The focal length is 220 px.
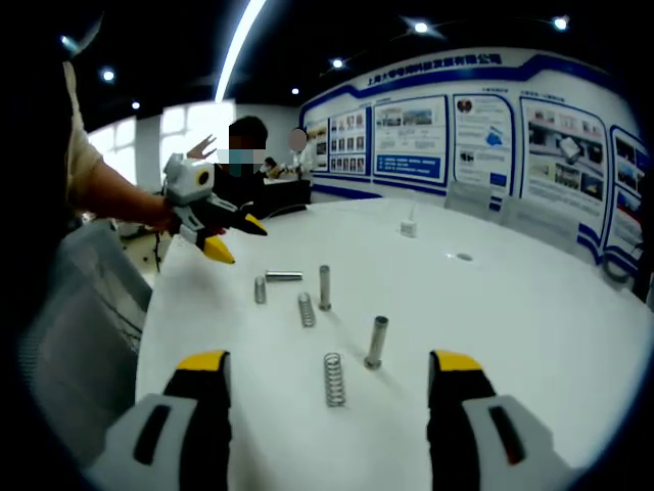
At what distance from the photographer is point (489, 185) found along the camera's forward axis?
1556mm

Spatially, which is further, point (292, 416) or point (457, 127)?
point (457, 127)

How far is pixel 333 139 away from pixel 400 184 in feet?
5.57

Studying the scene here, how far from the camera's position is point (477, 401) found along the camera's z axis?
0.180 ft

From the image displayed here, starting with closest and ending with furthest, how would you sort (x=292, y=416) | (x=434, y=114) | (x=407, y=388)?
(x=292, y=416), (x=407, y=388), (x=434, y=114)

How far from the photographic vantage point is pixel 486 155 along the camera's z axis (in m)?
1.48

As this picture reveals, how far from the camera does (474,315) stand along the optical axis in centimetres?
23.6

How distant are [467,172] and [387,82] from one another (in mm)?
1655

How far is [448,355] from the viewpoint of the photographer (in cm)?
9.3

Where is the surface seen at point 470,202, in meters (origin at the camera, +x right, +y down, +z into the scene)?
(1.272, -0.460, 1.618)

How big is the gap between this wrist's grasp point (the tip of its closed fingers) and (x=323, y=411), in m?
0.07

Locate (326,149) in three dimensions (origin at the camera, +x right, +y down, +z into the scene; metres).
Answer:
(-0.076, -1.938, 3.736)

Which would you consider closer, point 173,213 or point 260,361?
point 260,361

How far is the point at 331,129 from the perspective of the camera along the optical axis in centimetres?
345.1

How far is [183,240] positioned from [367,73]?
3.38 meters

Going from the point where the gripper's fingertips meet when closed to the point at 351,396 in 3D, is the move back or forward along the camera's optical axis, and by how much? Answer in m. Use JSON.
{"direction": "forward", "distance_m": 0.025}

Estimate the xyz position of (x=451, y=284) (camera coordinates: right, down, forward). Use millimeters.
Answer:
(200, 53, 314)

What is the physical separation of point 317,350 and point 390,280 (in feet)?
0.58

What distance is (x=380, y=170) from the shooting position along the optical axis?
109.41 inches

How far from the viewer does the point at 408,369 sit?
6.84 inches

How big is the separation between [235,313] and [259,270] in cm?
12.1

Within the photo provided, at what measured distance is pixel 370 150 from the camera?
2831 millimetres

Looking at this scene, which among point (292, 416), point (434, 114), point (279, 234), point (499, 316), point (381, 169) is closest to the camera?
point (292, 416)

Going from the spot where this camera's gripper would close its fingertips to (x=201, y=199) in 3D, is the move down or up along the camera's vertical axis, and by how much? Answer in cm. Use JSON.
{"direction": "up", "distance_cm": 14.8}

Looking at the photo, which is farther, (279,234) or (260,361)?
(279,234)

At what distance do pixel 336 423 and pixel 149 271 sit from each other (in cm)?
273.5

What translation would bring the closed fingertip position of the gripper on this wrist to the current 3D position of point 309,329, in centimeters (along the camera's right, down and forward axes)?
(-2.8, 2.5, 10.5)
